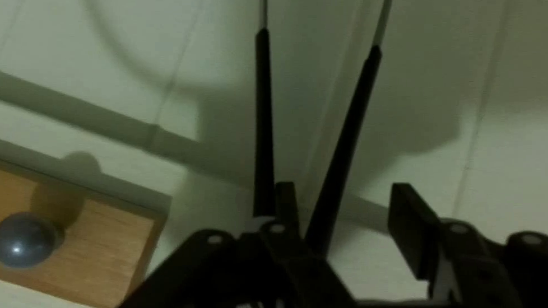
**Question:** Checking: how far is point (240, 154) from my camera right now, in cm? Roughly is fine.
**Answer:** 22 centimeters

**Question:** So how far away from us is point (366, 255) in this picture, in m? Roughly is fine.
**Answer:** 0.20 meters

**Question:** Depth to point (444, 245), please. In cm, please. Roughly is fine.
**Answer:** 12 centimeters

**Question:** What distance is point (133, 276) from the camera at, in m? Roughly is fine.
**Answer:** 0.17 meters

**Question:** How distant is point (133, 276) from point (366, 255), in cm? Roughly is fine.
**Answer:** 11 centimeters

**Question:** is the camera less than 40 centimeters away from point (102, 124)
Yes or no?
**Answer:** yes

